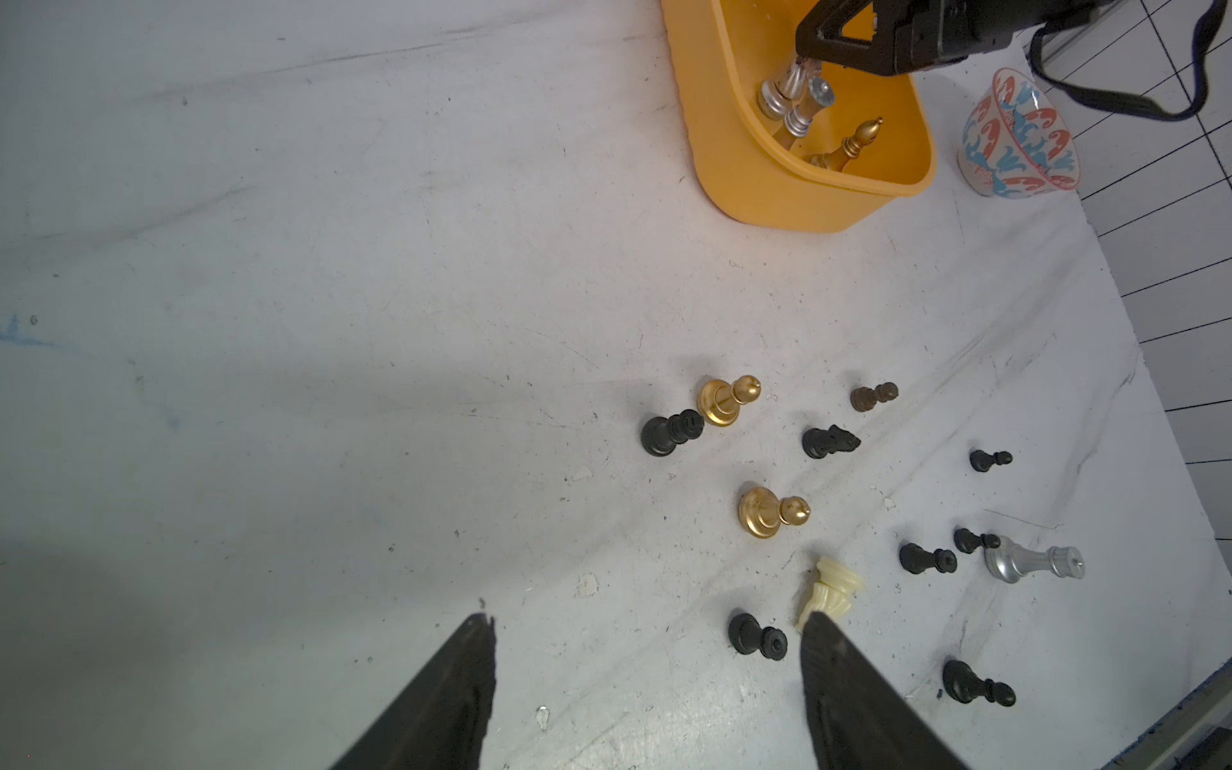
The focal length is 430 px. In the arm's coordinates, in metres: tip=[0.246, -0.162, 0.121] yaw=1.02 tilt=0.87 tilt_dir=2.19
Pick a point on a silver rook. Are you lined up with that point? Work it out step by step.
Silver rook: at (1030, 563)
Where the gripper would land if lowered straight down: (536, 583)
Offset right in the picture ~ 0.321 m
Offset up in the picture ~ 0.000 m
Picture right, in the arm's axes = (cos(yaw), sin(yaw)) = (cos(1.02), sin(1.02)) = (0.523, 0.852)
Picture up, in the arm's axes = (-sin(yaw), cos(yaw)) = (-0.852, 0.523)
Move = offset right * picture right + offset up * picture up = 0.321 * (0.523, 0.852) + 0.000 * (-0.852, 0.523) = (0.168, 0.273) m
Target = tip + move = (0.246, -0.162) + (0.168, 0.273) = (0.414, 0.111) m
Distance to move = sqrt(0.168**2 + 0.273**2) = 0.321 m
Lined up (within 0.02 m)? 0.321 >= 0.02, so no
